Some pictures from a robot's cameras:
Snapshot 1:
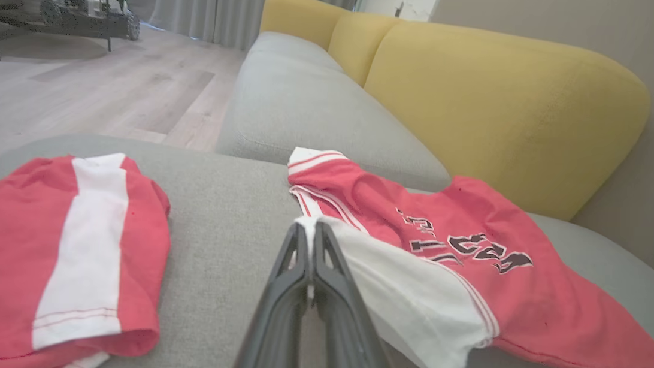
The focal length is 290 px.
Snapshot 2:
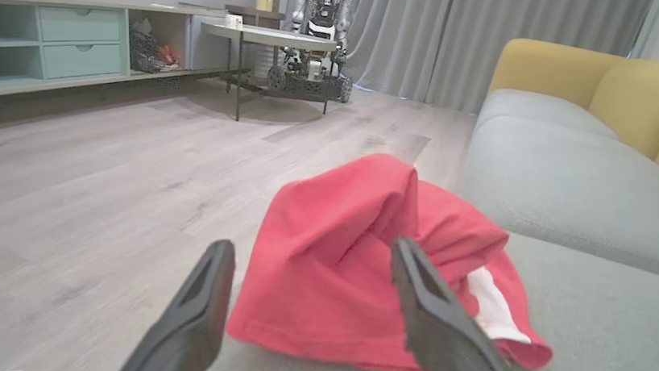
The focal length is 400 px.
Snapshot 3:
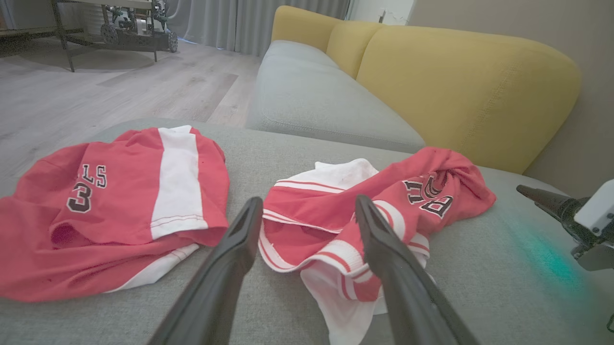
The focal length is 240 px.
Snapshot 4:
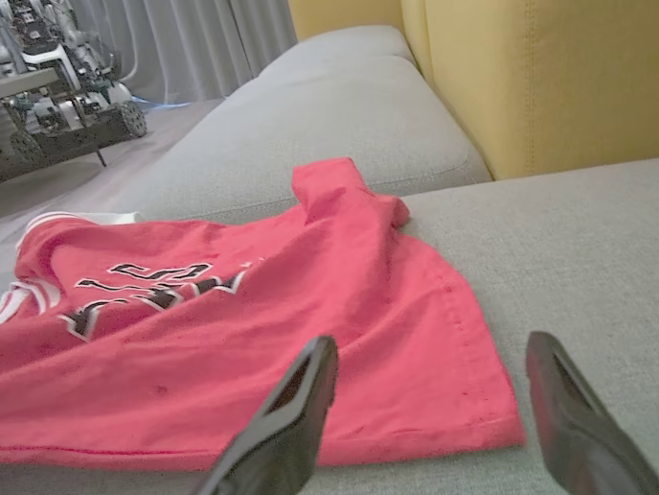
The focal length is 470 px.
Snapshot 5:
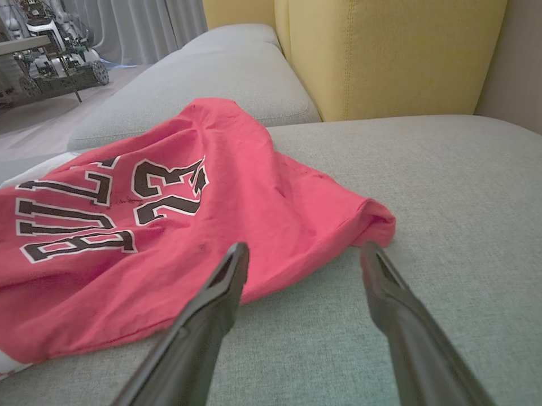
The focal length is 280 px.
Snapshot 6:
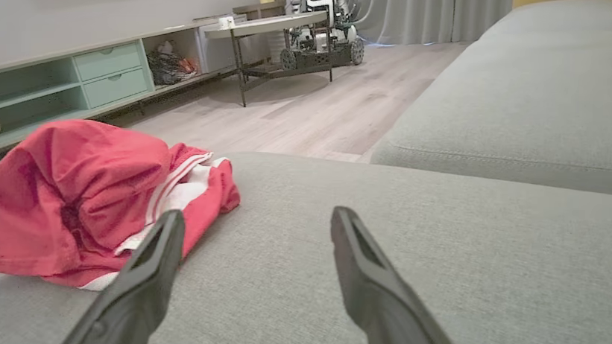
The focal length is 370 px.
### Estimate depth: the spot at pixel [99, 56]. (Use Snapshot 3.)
Close to 180.7 centimetres.

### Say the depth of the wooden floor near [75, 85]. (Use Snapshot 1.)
I'd estimate 132.4 centimetres.

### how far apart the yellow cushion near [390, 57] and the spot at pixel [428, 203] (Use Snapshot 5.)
Approximately 37.4 centimetres.

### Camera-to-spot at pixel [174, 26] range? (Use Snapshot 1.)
It's 315.7 centimetres away.

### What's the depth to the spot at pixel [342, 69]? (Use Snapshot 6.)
The depth is 298.1 centimetres.

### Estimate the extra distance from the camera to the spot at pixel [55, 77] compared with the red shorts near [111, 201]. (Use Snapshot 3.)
It's 111.4 centimetres farther away.

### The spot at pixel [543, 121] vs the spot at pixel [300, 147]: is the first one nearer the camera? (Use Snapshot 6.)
yes

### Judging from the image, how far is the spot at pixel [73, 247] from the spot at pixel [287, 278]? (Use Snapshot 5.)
~14.4 centimetres

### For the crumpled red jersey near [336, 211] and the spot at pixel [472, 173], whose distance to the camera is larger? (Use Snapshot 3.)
The spot at pixel [472, 173] is further.

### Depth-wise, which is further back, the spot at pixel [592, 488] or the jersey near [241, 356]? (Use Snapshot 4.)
The jersey near [241, 356] is the more distant one.

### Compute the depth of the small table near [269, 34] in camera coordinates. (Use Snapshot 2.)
Close to 211.9 centimetres.

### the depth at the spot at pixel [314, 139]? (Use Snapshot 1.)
62.7 centimetres or so.

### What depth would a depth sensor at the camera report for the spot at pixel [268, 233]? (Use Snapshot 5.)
Somewhere near 19.3 centimetres.

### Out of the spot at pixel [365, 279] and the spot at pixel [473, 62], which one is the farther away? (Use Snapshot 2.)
Farther: the spot at pixel [473, 62]

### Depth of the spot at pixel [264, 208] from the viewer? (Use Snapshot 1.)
About 31.2 centimetres.

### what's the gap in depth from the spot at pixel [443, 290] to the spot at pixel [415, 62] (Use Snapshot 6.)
Close to 263.5 centimetres.

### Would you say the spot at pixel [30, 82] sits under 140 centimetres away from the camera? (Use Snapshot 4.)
no

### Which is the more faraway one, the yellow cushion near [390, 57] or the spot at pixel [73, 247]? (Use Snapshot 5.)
The yellow cushion near [390, 57] is the farther one.

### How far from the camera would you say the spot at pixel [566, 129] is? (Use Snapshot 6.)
57.8 centimetres.

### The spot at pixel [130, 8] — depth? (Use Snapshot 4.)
Roughly 367.3 centimetres from the viewpoint.

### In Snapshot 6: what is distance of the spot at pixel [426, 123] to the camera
Estimated at 66.9 centimetres.

